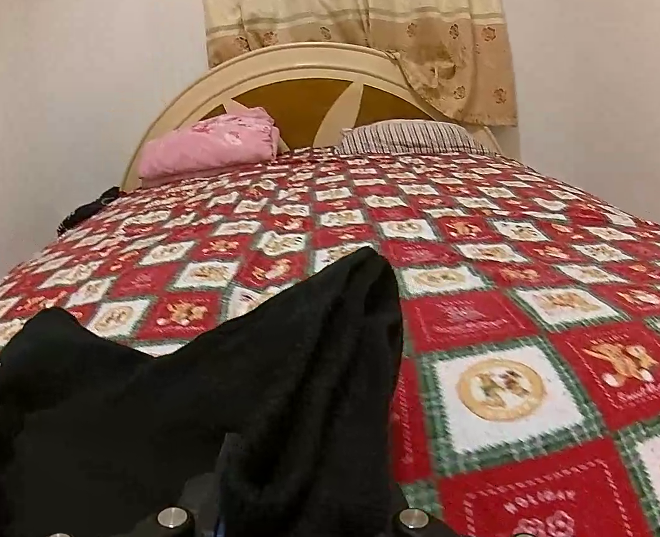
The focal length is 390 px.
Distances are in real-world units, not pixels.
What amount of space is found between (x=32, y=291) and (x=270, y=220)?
18.11 inches

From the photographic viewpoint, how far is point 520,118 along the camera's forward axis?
1.66 metres

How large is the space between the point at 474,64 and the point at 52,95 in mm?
2203

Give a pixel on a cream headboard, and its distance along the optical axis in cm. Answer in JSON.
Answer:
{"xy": [316, 75], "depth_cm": 163.9}

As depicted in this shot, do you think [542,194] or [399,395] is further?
[542,194]

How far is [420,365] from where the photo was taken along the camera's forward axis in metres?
0.23

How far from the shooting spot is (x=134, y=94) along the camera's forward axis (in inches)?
66.00

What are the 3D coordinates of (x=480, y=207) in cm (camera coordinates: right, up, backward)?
(28.1, 12.2, -67.8)

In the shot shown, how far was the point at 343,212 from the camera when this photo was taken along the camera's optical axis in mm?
679

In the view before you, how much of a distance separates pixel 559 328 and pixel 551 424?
0.10 metres

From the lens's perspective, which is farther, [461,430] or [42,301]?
[42,301]

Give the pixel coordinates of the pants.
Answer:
(221, 412)

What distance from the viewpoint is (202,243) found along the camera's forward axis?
577 millimetres

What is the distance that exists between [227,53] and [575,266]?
1.77m

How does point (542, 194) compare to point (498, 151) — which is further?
point (498, 151)

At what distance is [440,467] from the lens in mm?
153

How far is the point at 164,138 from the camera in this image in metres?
1.47

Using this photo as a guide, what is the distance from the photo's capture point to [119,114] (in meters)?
1.70

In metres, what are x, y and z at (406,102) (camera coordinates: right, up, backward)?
(0.368, 0.789, -1.672)
